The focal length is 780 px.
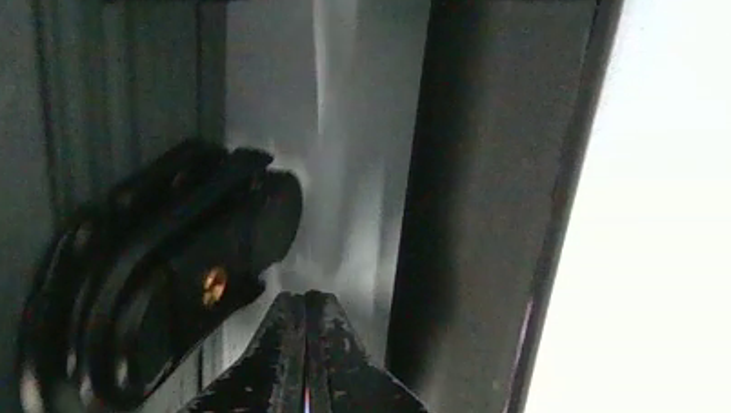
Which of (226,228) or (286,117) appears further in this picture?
(286,117)

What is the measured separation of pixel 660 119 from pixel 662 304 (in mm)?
33

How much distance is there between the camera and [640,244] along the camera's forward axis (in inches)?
5.32

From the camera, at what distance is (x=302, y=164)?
0.145m

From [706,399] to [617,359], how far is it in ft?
0.055

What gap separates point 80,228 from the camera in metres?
0.093

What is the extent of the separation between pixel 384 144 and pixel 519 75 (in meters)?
0.035

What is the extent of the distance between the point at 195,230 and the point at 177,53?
0.98 inches

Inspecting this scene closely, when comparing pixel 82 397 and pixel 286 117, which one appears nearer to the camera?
pixel 82 397

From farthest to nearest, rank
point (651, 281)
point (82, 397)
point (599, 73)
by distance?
point (651, 281)
point (599, 73)
point (82, 397)

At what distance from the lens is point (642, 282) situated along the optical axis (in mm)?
138

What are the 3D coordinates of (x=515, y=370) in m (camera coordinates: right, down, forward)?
(0.025, 0.028, 0.135)

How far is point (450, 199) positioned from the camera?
119 mm

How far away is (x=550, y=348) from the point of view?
14.8 centimetres

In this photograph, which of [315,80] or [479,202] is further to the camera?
[315,80]

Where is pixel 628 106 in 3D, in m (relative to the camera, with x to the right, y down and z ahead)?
(0.041, -0.016, 0.127)

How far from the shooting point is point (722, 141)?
12.5 cm

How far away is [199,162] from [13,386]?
45 millimetres

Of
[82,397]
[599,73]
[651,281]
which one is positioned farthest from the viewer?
[651,281]

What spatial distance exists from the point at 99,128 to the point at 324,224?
63 millimetres

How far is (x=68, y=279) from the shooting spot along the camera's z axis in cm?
9.0

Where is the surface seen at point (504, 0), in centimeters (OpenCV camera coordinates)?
(1.8, -2.7, 10.5)

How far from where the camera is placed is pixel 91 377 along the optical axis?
0.302 ft
